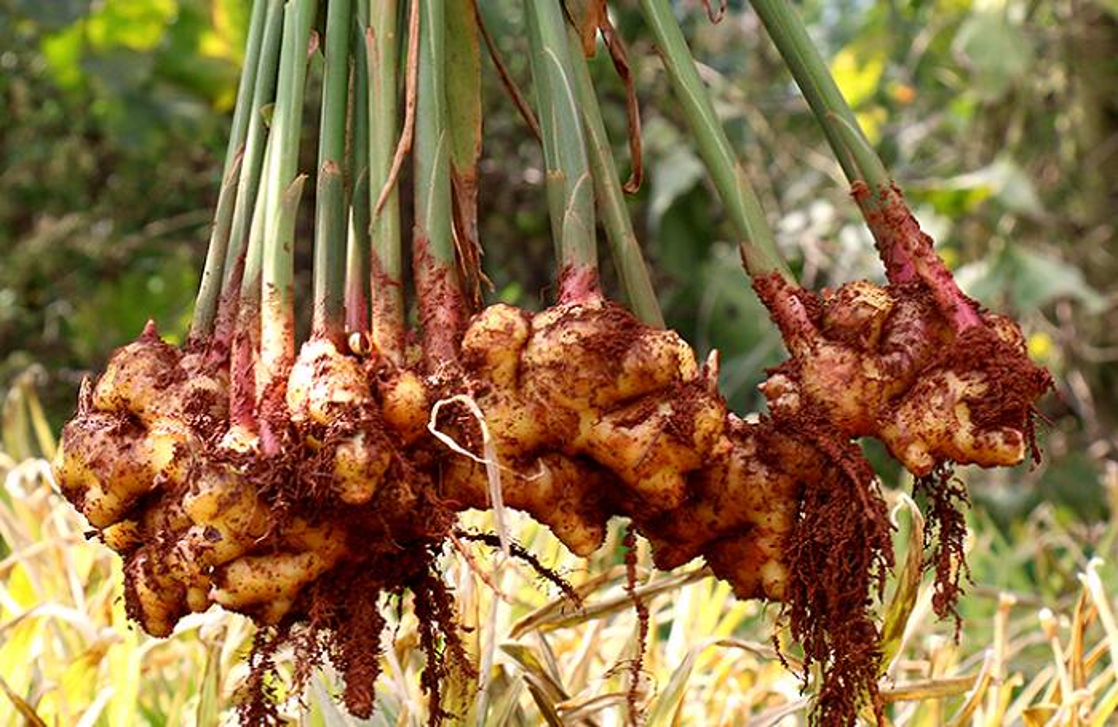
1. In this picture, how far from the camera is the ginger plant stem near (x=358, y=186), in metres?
roughly 0.694 meters
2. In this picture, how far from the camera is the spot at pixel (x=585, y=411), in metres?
roughly 0.649 meters
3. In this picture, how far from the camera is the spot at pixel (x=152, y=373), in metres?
roughly 0.666 meters
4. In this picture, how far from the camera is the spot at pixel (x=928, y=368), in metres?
roughly 0.671 meters
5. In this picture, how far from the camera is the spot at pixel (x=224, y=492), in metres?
roughly 0.625 meters
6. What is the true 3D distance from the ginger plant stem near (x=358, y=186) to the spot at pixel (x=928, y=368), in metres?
roughly 0.191 meters
